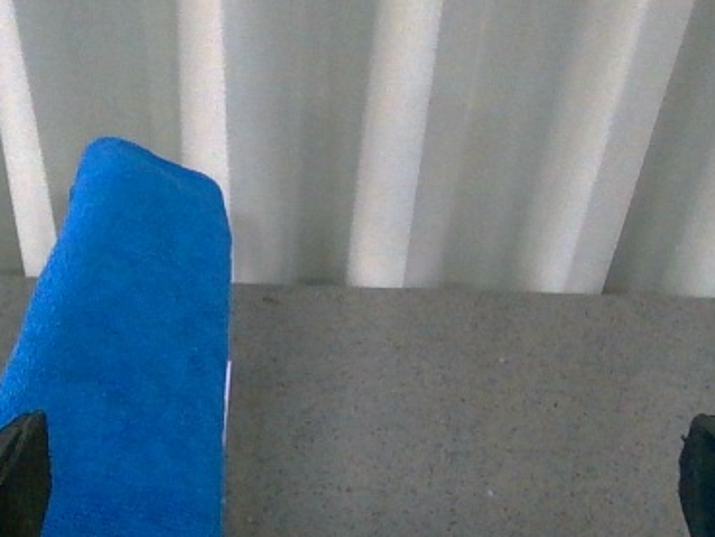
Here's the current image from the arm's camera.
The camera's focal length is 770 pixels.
Question: I want to know how far the bright royal-blue fuzzy cloth towel located at (124, 449) is from the camera. Report lengths in cm. Number only.
Answer: 29.9

Question: Let me check the distance from the spot at pixel (16, 391) to the bright royal-blue fuzzy cloth towel located at (124, 449). Report lengths in cm. Number only.
Answer: 5.0

Question: Which is farther out, the spot at pixel (665, 451) or the spot at pixel (211, 505)?
Answer: spot at pixel (665, 451)

Question: Q: distance between the spot at pixel (665, 451) and the spot at pixel (698, 18)? Report lengths in cm. Number only.
Answer: 32.6

Question: Could you check which is nearer to the camera, the spot at pixel (22, 271) or the spot at pixel (143, 487)?
Answer: spot at pixel (143, 487)

